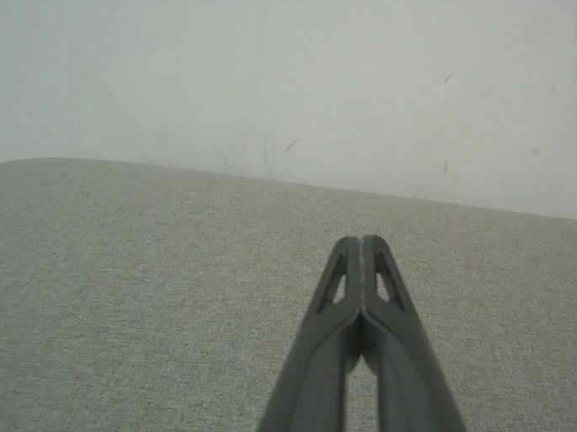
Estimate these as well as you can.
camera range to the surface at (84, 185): 18 in
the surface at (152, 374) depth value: 10 in
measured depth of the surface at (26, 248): 14 in
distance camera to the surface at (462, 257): 13 in
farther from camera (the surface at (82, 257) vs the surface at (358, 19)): the surface at (358, 19)
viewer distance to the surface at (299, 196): 17 in
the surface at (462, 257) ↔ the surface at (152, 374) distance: 10 in
